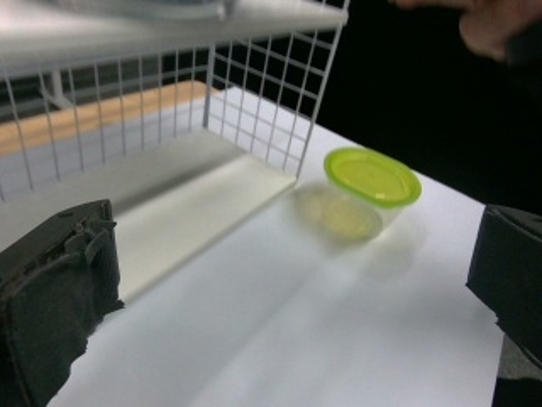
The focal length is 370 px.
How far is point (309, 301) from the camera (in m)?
0.316
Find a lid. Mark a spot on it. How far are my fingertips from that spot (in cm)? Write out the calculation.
Where the fingertips would meet: at (290, 228), depth ≈ 11.4 cm
Lid: at (365, 173), depth ≈ 39.3 cm
Ahead = object depth − fingertip depth = 39.3 − 11.4 = 27.9 cm
Right of the fingertips ≈ 10.3 cm
Down from the fingertips ≈ -4.0 cm
Total distance = √(ahead² + right² + down²) = √(27.9² + 10.3² + (-4.0)²) = 30.0 cm
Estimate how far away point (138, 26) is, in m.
0.177
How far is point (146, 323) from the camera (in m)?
0.271
